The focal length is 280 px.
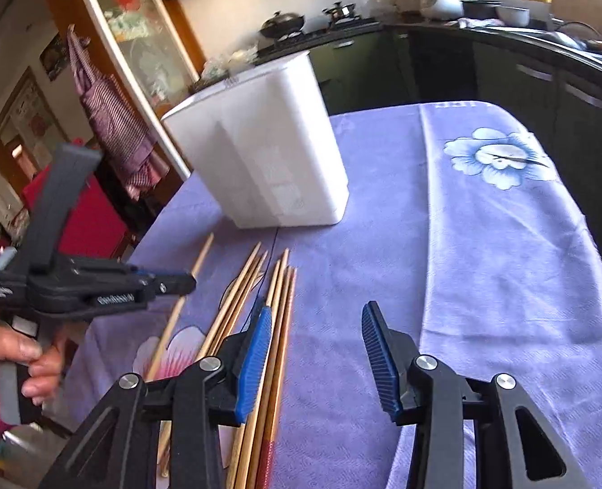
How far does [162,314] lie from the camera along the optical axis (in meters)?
0.272

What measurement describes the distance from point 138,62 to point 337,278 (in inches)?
58.65

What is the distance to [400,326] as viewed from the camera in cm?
17.6

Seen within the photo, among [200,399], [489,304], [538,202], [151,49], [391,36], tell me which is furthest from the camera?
[391,36]

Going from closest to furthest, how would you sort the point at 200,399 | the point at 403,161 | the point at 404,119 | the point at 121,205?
the point at 200,399
the point at 403,161
the point at 404,119
the point at 121,205

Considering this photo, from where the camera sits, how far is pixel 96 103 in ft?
2.899

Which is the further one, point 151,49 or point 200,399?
point 151,49

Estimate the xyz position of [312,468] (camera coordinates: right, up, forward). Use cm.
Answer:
(0.6, -13.8, 12.9)

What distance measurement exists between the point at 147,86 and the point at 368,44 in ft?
4.132

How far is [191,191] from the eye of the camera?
0.463m

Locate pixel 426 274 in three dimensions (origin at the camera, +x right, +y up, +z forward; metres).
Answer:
(0.095, -0.023, 0.195)

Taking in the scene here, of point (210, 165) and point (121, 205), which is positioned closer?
point (210, 165)

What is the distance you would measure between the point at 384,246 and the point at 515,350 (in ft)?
0.450

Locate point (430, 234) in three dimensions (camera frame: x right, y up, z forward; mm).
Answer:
(110, 8, 218)

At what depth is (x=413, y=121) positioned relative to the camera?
1.196 ft

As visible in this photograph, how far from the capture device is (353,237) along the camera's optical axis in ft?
0.816

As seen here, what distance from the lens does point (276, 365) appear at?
186 millimetres

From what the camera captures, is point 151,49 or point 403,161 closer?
point 403,161

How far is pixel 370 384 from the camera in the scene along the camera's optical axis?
6.18 inches

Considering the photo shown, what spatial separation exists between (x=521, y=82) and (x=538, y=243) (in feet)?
2.197

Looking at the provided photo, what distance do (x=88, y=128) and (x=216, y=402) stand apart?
3.145 meters

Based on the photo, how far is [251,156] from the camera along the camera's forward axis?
0.226 metres

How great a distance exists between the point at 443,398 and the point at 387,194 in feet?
0.781
